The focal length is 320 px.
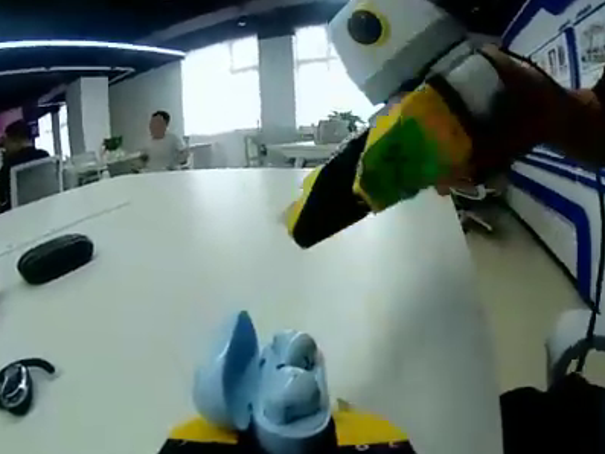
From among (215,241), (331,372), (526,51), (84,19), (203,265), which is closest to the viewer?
(331,372)

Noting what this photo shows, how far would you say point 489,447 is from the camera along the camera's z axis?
9.1cm

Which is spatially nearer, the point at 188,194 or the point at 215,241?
the point at 215,241

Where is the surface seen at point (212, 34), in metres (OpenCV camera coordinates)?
(-1.423, -3.229, 4.488)

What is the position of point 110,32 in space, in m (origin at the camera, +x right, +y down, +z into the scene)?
(-2.646, -2.856, 3.353)

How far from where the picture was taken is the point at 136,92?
216.77 inches

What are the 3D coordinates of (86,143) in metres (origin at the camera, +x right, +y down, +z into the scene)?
(-4.058, -1.684, 4.966)

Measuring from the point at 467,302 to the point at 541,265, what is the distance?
7.833ft

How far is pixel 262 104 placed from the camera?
15.620ft

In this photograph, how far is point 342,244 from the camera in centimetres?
31.1

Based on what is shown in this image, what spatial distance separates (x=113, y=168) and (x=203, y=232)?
12.425 feet

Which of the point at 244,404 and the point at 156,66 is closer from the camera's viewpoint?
the point at 244,404

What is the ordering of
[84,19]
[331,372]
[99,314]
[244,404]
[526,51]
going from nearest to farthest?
1. [244,404]
2. [331,372]
3. [99,314]
4. [526,51]
5. [84,19]

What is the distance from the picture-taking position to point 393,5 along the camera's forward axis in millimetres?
143

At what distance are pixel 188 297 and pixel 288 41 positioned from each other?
506.6 centimetres

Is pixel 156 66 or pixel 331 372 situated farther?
pixel 156 66

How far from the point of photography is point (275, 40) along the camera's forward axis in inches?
173.53

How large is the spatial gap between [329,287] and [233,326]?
143 mm

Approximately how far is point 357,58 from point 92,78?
685.1 cm

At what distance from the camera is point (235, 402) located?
0.077m

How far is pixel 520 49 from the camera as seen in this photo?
2.625 meters

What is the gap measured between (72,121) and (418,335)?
6951 mm

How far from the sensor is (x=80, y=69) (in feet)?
13.826
